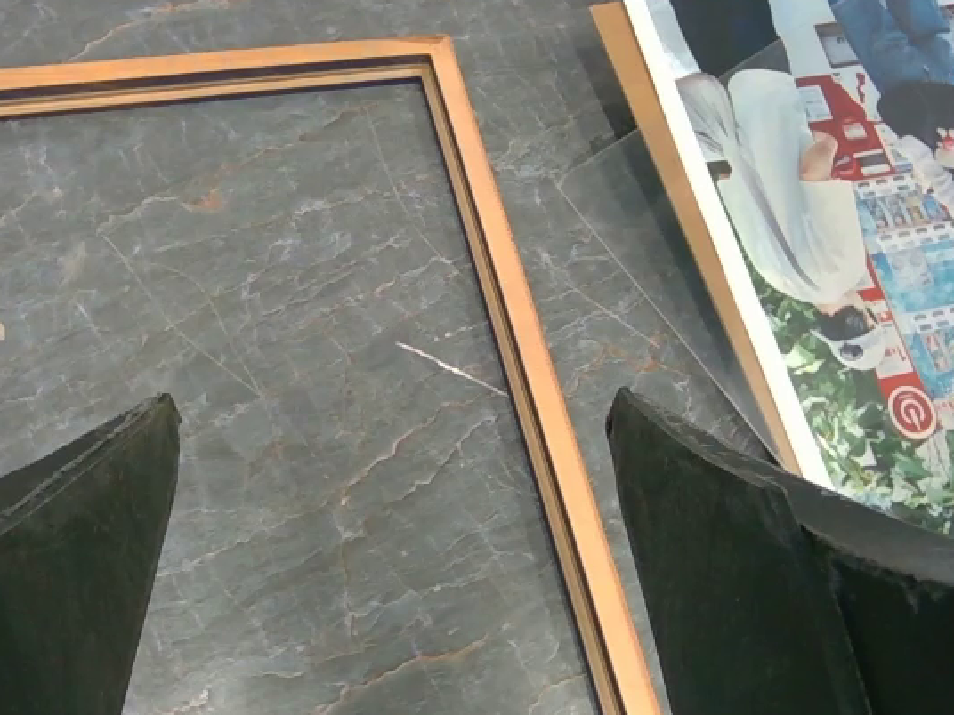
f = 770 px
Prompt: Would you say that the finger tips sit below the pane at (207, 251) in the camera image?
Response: Yes.

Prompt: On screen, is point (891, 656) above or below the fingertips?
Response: In the photo, point (891, 656) is below the fingertips.

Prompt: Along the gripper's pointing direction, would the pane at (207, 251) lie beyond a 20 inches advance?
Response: No

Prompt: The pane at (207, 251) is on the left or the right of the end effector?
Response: Looks like left.

